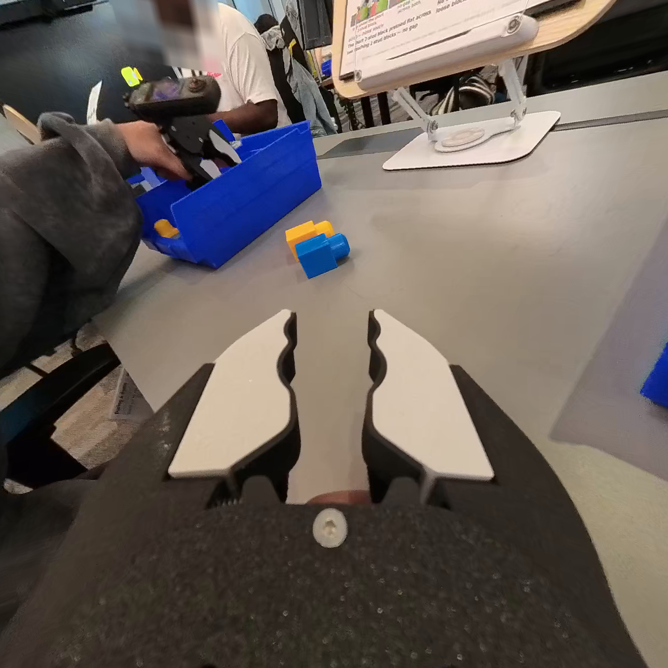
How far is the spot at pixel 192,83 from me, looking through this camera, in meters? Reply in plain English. The spot at pixel 192,83 has a depth from the camera of 0.356 m.
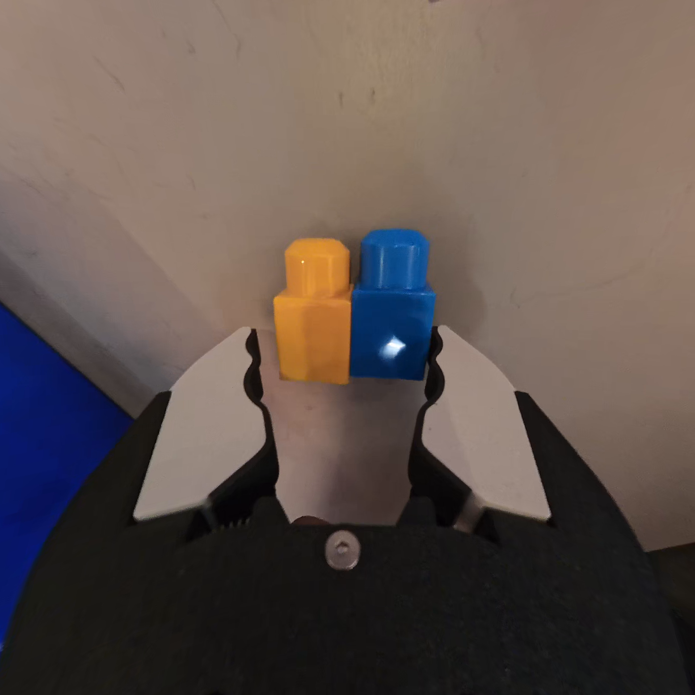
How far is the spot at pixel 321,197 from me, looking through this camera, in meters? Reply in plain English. The spot at pixel 321,197 has a depth from the camera of 0.126 m.
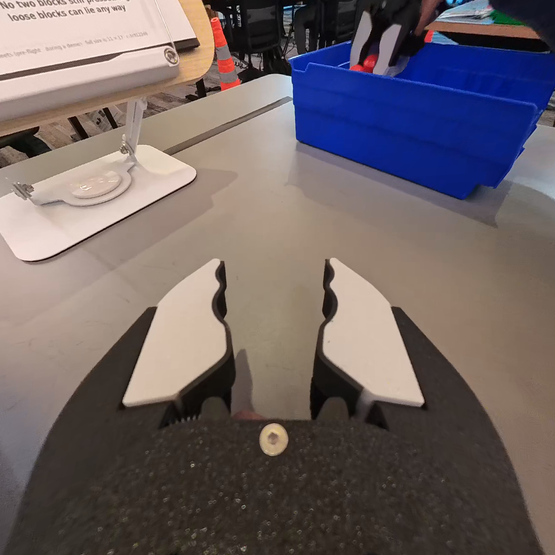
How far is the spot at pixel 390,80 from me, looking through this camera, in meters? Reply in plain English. The spot at pixel 390,80 has a depth from the camera of 0.251 m.
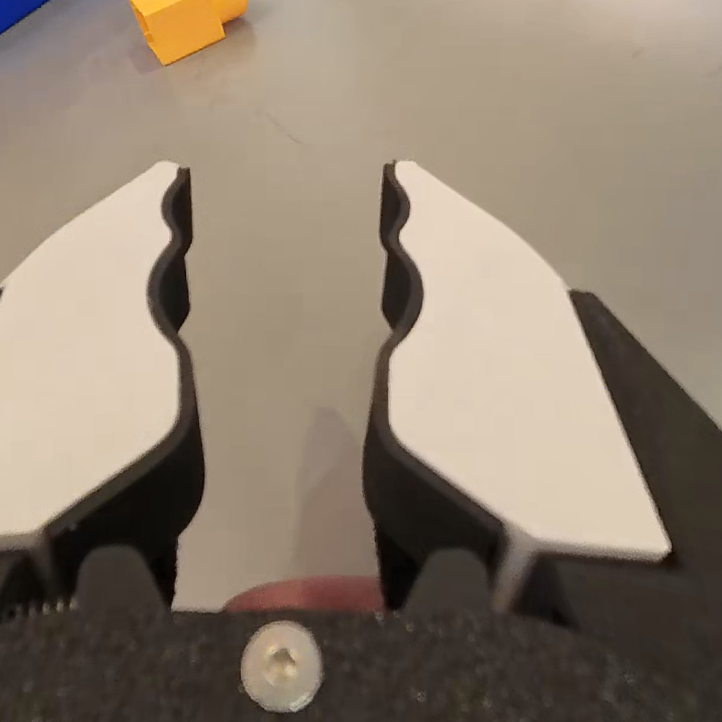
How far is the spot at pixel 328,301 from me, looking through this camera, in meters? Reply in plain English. The spot at pixel 328,301 has a depth from the camera of 0.220 m.
